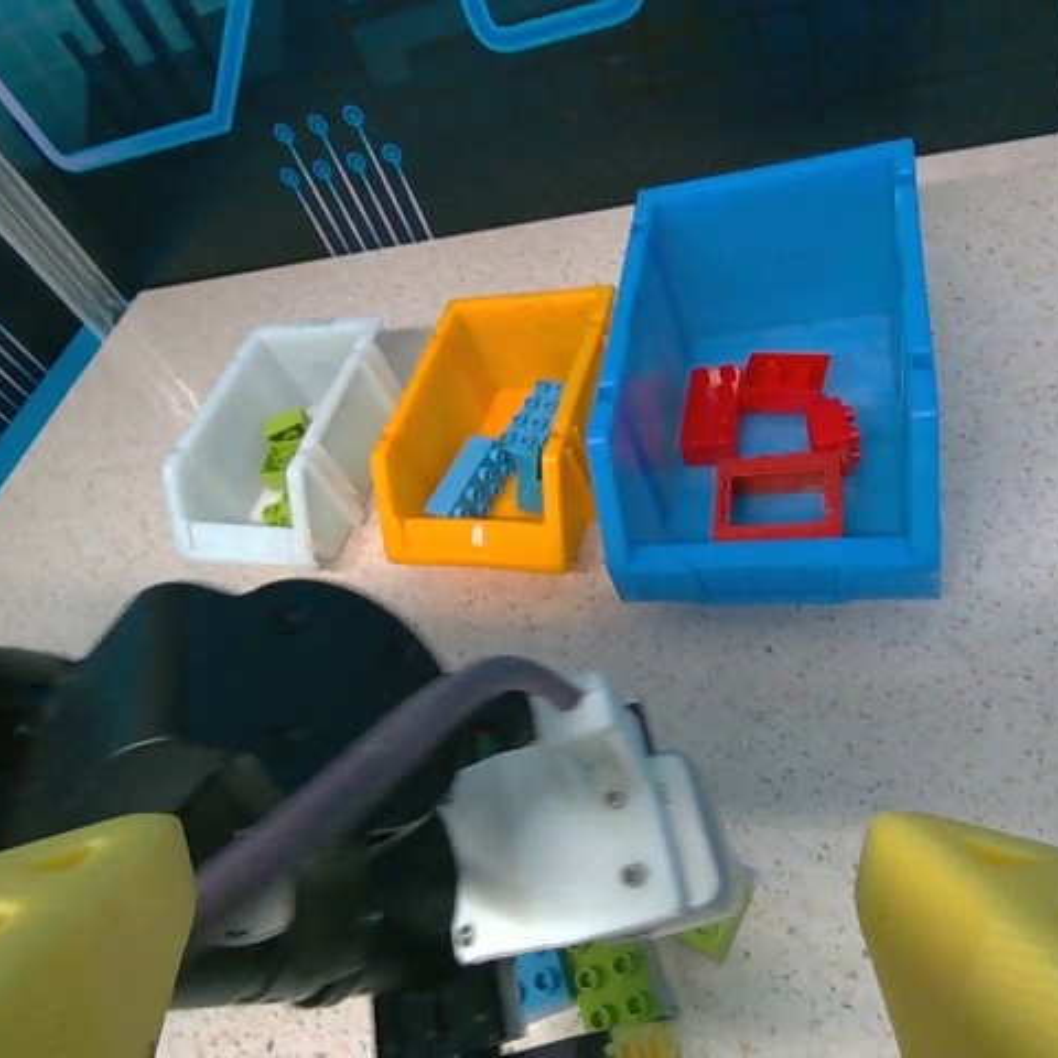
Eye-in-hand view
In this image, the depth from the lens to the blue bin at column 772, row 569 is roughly 40.3 centimeters.
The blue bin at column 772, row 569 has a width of 15.1 centimeters.
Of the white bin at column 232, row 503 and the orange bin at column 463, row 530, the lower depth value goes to the orange bin.
